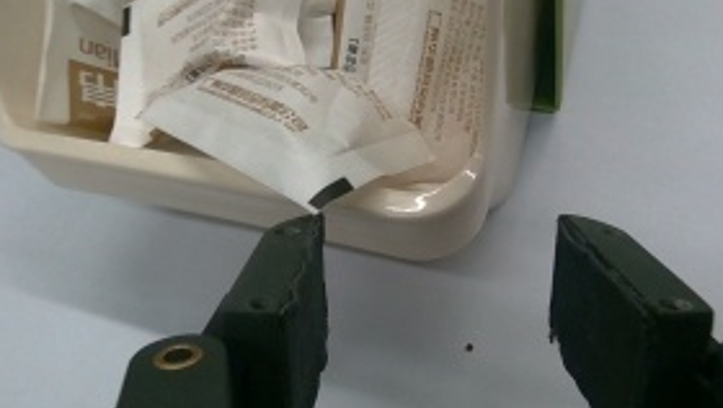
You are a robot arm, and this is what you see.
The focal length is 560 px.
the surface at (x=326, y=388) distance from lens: 15 cm
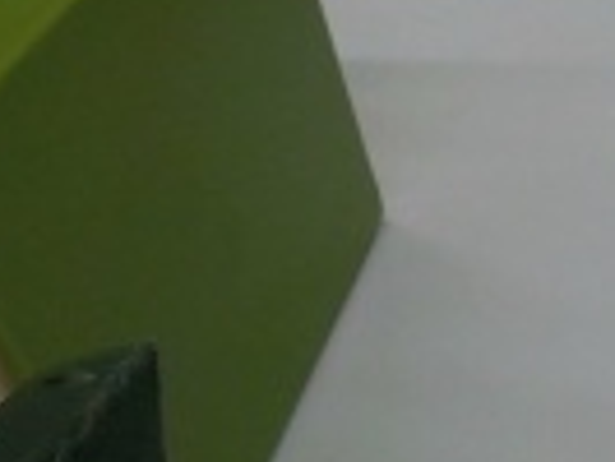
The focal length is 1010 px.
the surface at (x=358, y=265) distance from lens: 31 cm
